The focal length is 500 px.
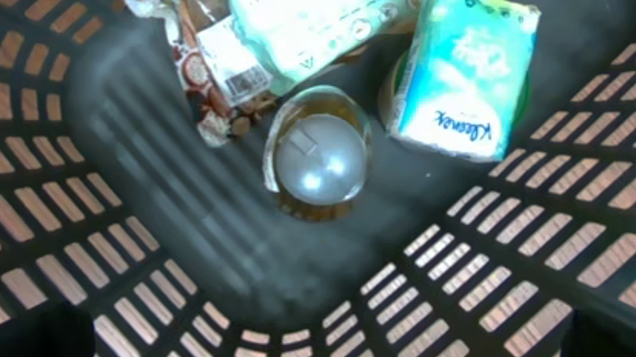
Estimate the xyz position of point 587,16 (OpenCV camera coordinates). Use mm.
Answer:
(187, -113, 338)

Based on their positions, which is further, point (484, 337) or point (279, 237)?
point (279, 237)

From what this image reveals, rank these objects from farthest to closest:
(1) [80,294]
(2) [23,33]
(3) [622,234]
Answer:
1. (2) [23,33]
2. (1) [80,294]
3. (3) [622,234]

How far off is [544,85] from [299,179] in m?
0.242

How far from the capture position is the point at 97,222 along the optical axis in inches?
10.82

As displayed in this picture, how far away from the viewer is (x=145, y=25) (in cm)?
31.7

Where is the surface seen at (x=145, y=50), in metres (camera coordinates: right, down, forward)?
(-0.113, -0.085, 0.325)

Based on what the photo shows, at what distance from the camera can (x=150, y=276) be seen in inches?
11.04

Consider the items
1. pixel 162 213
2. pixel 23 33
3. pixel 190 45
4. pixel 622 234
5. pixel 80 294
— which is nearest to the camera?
pixel 622 234

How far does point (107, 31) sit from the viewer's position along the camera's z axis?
1.020 ft

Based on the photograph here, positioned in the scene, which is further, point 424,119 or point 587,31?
point 587,31

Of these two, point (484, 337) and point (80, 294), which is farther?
point (80, 294)

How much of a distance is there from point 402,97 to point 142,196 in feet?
0.620

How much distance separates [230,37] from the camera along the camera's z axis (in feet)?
0.935

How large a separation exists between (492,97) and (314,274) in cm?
17.1

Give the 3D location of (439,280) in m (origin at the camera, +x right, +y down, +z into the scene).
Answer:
(0.062, 0.052, 0.256)

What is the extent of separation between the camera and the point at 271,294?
0.337 meters

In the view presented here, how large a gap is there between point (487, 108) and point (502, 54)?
2.5 cm

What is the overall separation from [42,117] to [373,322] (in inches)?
8.70

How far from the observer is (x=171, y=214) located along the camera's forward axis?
332mm

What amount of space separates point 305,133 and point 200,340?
0.161 meters

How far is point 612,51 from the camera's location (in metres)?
0.327

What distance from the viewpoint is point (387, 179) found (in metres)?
0.338
